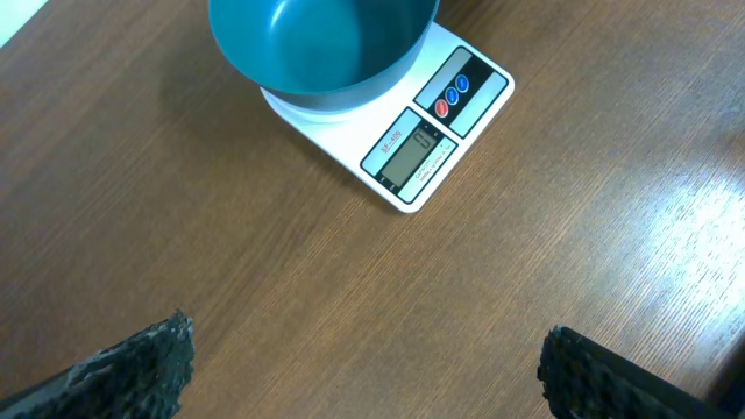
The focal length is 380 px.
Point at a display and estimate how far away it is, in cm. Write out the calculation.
Location: (420, 143)
Edge pixels: (390, 179), (428, 134)
Apparent span = sqrt((428 - 390)^2 + (179 - 134)^2) = 59 px
Real span: about 5.1 cm
Depth = focal length * real span / apparent span = 380 * 5.1 / 59 = 32.8 cm
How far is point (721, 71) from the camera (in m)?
0.322
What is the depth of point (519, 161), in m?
0.327
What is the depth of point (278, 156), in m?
0.354
